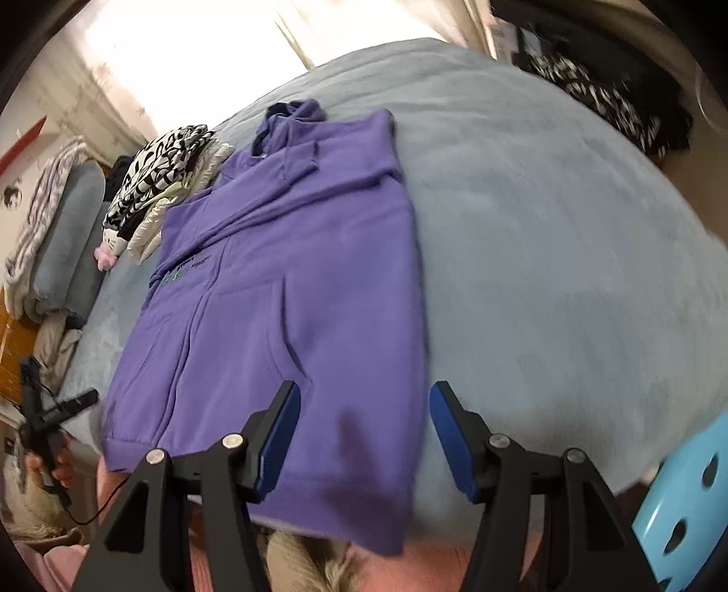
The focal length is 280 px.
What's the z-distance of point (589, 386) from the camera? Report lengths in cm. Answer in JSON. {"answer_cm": 12.1}
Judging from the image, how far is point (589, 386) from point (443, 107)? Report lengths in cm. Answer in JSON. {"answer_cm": 43.9}
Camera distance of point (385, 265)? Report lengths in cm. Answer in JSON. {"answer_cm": 21.7}
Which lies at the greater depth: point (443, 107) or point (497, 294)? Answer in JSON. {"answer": "point (443, 107)"}
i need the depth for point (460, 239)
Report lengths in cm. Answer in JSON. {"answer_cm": 21.5}
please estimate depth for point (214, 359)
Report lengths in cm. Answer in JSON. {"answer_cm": 23.9}
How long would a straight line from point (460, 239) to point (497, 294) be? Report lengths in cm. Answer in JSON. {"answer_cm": 6.3}
